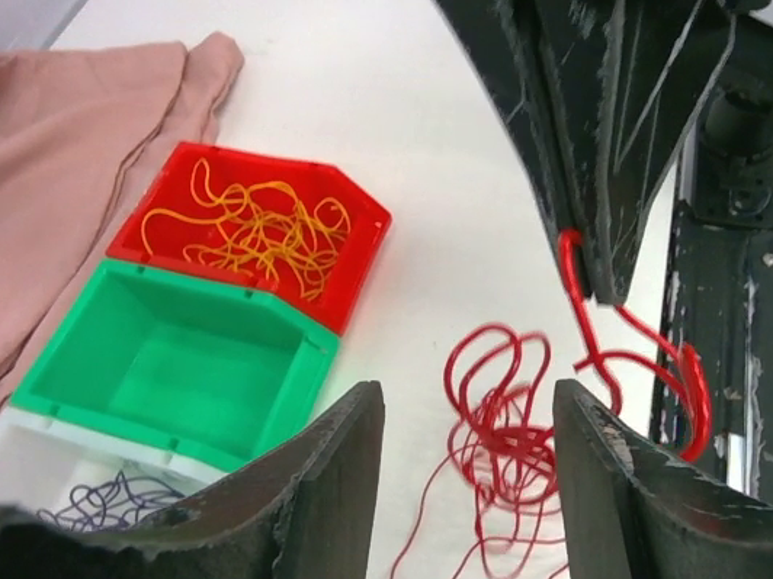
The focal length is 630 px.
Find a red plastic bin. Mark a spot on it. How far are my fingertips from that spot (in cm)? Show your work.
Where the fingertips would meet: at (466, 391), depth ≈ 14.9 cm
Red plastic bin: at (317, 180), depth ≈ 50.5 cm
Ahead = object depth − fingertip depth = 50.5 − 14.9 = 35.6 cm
Right of the fingertips ≈ -12.5 cm
Down from the fingertips ≈ -12.5 cm
Straight-line distance = √(ahead² + right² + down²) = √(35.6² + (-12.5)² + (-12.5)²) = 39.7 cm
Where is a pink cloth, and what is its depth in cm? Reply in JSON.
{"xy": [26, 140], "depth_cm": 58.8}
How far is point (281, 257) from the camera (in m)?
0.53
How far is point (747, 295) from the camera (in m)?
0.50
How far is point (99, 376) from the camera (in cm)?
46.9
